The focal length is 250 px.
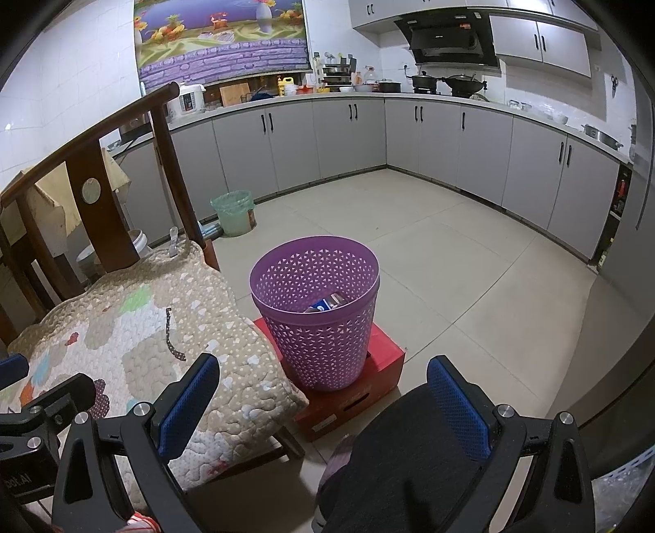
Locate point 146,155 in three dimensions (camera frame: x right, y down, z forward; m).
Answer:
(-1.109, -0.800, 1.138)

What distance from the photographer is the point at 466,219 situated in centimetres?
137.3

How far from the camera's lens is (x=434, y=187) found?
1827 mm

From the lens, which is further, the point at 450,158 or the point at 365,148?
the point at 365,148

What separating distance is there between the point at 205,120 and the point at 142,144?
17.20 inches

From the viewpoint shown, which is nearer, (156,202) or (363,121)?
(156,202)

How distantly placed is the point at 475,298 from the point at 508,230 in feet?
2.58

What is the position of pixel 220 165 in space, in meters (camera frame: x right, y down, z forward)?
(-0.697, -0.800, 1.476)

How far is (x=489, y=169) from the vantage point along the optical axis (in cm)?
136.3

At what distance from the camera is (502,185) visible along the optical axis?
4.375ft

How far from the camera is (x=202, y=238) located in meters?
0.49

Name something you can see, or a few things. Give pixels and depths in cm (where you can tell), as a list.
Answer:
- red box (368, 385): 53.4 cm
- purple basket (315, 312)
- black wok (464, 83)
- tiled floor (470, 279): 96.5 cm

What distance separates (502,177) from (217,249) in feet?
6.31

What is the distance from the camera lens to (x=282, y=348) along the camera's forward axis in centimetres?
42.1

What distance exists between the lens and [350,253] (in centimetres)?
47.5

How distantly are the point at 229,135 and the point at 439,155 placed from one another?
159.2cm

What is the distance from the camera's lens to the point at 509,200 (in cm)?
133.9

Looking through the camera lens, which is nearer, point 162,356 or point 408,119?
point 162,356
